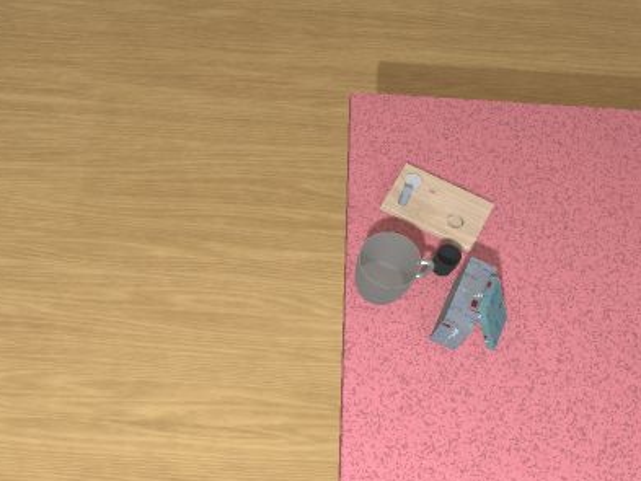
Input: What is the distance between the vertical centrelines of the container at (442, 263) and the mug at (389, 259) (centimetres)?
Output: 11.4
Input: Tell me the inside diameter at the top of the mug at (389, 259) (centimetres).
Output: 9.6
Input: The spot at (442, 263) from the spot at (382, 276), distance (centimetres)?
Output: 10.1
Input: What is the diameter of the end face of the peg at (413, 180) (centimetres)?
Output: 3.0
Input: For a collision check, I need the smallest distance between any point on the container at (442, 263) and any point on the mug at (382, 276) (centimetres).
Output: 1.9
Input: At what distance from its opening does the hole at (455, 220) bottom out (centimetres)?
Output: 1.1
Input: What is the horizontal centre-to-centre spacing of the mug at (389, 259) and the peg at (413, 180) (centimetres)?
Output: 20.6
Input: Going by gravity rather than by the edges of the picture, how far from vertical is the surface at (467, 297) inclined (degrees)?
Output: 89
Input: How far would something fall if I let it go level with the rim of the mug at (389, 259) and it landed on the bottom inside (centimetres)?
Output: 8.7
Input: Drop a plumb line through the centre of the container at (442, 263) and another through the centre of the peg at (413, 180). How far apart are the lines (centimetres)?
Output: 16.6
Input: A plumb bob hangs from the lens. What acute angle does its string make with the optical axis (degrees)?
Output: 29
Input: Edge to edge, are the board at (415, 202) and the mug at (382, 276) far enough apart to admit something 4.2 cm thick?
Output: yes
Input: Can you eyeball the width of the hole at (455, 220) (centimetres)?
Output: 3.0
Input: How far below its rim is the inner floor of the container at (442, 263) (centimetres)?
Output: 4.2
